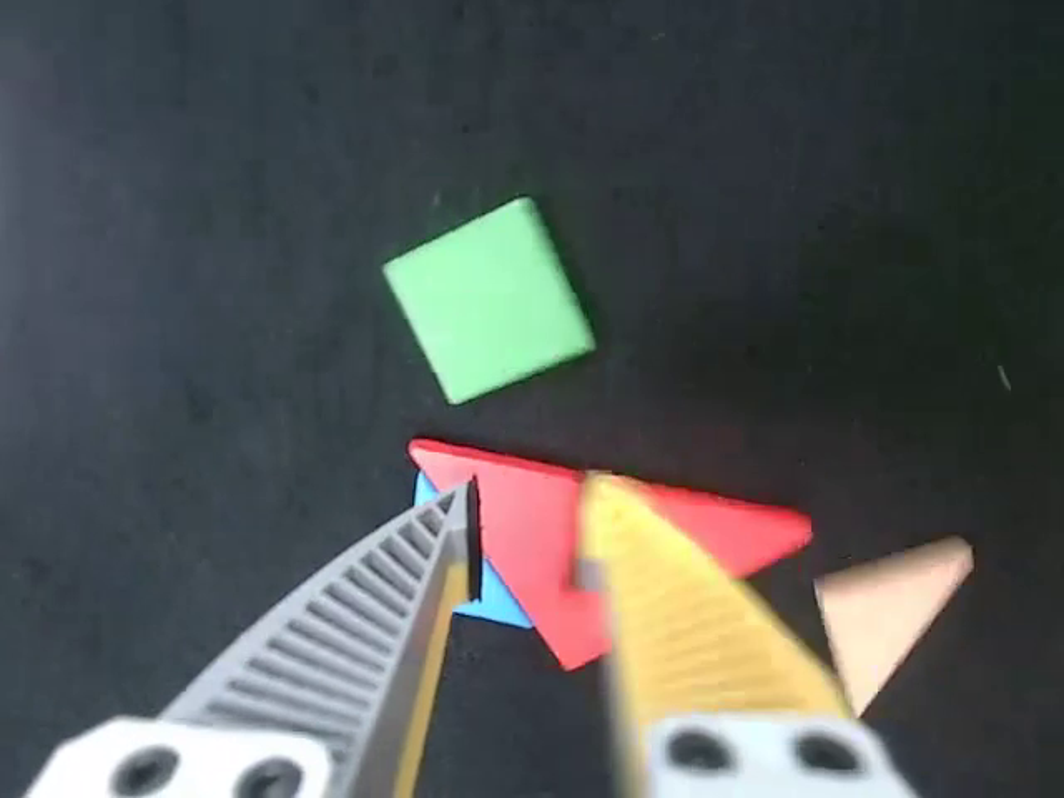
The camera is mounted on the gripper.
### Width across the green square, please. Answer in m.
0.037

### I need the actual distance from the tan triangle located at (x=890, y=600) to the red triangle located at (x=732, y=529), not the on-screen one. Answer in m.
0.044

